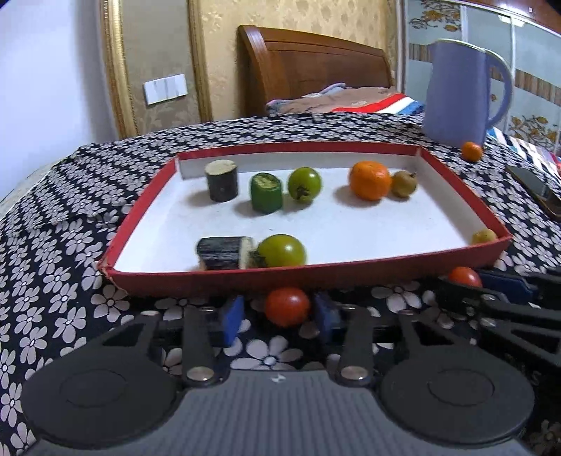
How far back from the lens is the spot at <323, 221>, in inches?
9 in
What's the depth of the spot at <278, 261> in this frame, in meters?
0.16 m
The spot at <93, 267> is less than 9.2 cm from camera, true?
No
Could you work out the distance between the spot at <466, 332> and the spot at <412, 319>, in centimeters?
9 cm
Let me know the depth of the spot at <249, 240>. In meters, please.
0.17 m
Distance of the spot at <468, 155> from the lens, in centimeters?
36 cm
